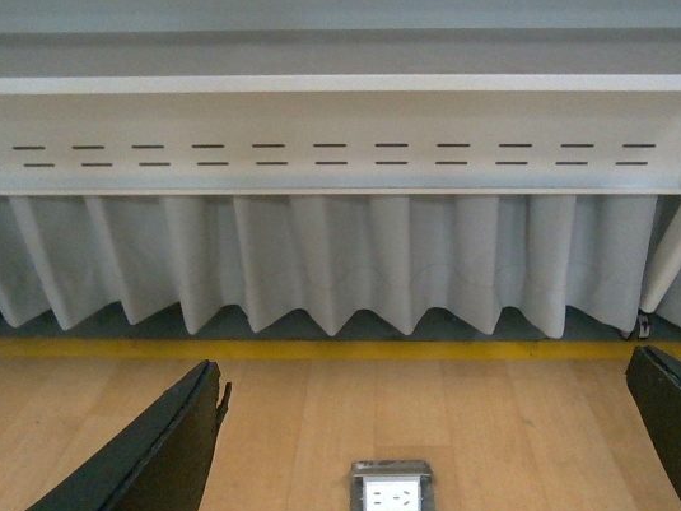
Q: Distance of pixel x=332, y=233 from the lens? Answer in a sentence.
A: From where the picture was taken, pixel x=332, y=233 is about 822 mm away.
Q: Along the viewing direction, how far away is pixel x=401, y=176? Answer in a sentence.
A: The image puts pixel x=401, y=176 at a depth of 740 mm.
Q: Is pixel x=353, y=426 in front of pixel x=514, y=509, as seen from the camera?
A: no
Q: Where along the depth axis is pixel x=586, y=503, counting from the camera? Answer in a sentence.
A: Pixel x=586, y=503 sits 649 mm from the camera.
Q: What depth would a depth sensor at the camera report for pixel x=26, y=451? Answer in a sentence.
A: In camera coordinates, pixel x=26, y=451 has a depth of 774 mm.
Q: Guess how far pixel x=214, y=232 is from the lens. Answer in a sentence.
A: Pixel x=214, y=232 appears at a camera distance of 881 mm.
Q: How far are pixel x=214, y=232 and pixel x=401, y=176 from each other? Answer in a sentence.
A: distance from pixel x=214, y=232 to pixel x=401, y=176 is roughly 345 mm
